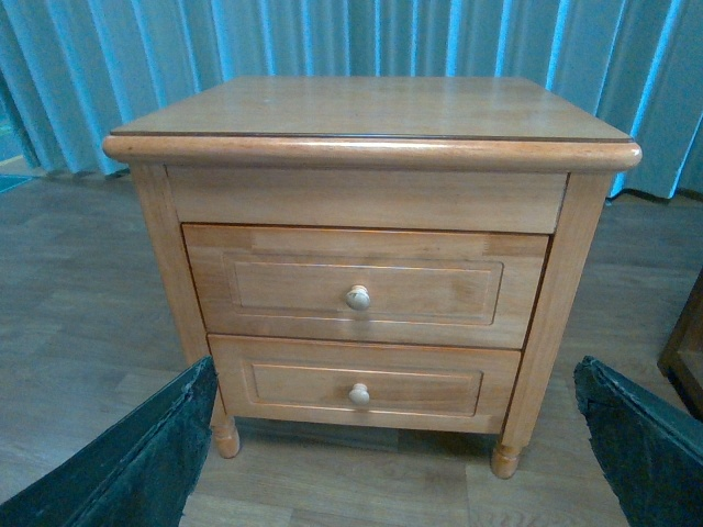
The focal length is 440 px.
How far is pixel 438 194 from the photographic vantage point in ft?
1.321

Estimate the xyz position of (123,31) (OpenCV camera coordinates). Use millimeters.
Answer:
(-794, -827, 1506)

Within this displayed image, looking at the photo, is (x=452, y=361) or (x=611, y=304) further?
(x=611, y=304)

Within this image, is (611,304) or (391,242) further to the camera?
(611,304)

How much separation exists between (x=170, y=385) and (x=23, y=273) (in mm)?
1377

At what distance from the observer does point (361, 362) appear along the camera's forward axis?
0.532 m

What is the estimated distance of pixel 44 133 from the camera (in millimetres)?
1811

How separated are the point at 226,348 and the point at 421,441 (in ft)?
1.154

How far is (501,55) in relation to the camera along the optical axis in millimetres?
1396

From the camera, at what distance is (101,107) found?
1.671 m

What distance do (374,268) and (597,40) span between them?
1356 millimetres

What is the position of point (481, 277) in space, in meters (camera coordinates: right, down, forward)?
(0.134, 0.009, 0.450)

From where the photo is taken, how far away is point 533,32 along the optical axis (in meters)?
1.347

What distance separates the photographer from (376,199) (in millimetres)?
411

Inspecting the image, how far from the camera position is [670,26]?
4.279 ft

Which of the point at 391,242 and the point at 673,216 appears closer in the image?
the point at 391,242

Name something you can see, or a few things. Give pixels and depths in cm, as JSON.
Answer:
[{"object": "nightstand", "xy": [374, 254], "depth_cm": 44.7}]

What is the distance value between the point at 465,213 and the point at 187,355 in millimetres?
379
